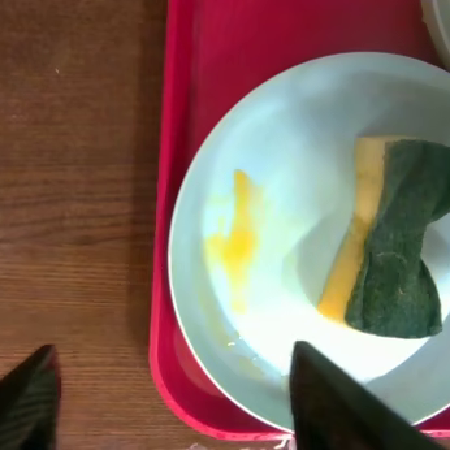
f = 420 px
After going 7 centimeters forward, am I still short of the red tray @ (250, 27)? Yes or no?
yes
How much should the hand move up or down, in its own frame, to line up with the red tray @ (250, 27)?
6.5 centimeters up
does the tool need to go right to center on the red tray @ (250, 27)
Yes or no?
yes
